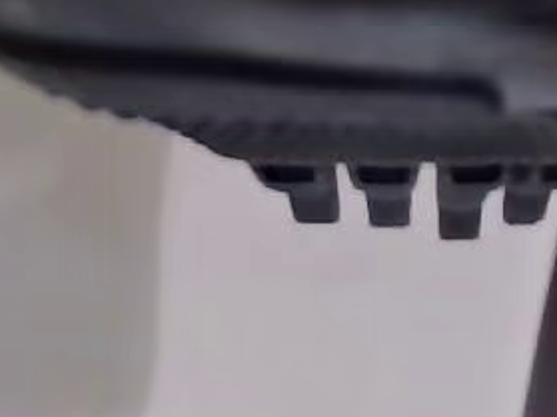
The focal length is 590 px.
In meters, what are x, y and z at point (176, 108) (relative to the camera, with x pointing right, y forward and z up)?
(-0.008, 0.058, 0.009)

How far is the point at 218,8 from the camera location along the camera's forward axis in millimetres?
50

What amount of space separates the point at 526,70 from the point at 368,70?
1.3cm

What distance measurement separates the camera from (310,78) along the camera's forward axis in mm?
54

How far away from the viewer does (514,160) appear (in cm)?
6.3

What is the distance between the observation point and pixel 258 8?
0.05 metres

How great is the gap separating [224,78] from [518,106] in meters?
0.03

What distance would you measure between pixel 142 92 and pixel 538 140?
0.117ft

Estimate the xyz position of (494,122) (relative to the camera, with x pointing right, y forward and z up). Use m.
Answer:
(0.020, 0.053, 0.008)

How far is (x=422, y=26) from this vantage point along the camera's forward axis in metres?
0.05

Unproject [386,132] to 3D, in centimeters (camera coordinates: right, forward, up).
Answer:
(1.1, 6.0, 0.8)

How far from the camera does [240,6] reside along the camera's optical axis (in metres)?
0.05

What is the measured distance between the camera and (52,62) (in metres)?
0.06

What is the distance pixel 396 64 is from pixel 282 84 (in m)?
0.01

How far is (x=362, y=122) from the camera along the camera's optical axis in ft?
0.19

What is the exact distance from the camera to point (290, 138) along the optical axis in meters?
0.06

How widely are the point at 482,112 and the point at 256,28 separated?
0.02 m
